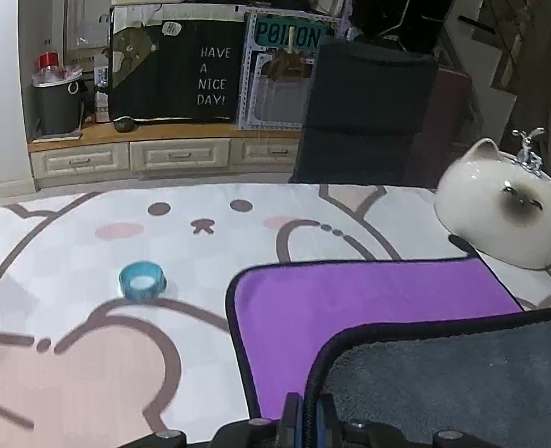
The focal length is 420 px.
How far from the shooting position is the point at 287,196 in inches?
19.28

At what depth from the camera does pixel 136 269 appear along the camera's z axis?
1.126 feet

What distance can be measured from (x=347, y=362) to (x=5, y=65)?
1.99 metres

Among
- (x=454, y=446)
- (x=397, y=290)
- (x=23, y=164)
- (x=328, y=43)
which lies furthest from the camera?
(x=23, y=164)

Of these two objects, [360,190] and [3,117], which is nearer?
[360,190]

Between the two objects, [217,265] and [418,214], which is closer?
[217,265]

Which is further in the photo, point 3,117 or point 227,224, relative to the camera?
point 3,117

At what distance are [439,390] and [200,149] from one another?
1926 millimetres

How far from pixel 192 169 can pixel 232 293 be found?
176.5cm

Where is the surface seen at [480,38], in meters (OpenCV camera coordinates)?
(1.055, -1.058, 1.909)

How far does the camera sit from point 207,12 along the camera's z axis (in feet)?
5.62

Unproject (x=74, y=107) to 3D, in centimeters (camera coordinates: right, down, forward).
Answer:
(-96.5, -59.8, 181.2)

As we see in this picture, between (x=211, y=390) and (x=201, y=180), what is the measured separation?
6.141ft

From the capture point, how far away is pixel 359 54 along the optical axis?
3.421ft

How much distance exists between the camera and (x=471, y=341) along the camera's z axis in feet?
0.58

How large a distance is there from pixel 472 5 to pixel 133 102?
68.32 inches

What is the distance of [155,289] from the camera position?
0.33 metres

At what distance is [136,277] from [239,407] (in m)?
0.14

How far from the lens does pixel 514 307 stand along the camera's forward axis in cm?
37.1

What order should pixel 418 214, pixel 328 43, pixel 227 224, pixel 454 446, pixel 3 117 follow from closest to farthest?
1. pixel 454 446
2. pixel 227 224
3. pixel 418 214
4. pixel 328 43
5. pixel 3 117

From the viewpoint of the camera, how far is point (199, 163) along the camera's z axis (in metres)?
2.03

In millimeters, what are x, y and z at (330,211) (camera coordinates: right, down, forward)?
(62, -14, 474)

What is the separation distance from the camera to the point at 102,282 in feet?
1.11
